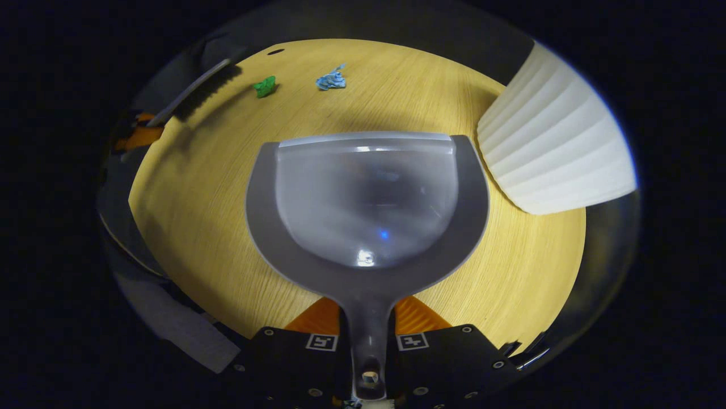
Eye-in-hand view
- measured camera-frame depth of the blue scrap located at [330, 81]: 22.7 centimetres.
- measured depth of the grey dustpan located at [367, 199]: 17.6 centimetres.
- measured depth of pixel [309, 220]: 17.2 centimetres.
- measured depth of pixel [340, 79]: 22.9 centimetres.
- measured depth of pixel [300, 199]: 17.7 centimetres.
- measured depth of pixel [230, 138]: 21.5 centimetres.
